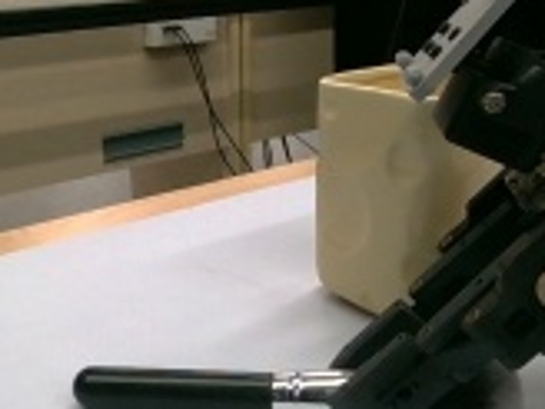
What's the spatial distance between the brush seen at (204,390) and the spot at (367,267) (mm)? approximately 108 millimeters
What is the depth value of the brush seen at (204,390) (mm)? approximately 266 millimeters
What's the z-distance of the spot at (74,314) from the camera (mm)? approximately 354 millimeters
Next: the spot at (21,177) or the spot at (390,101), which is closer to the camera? the spot at (390,101)
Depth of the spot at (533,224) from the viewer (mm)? approximately 238 millimeters
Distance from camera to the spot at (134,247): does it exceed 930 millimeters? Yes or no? no
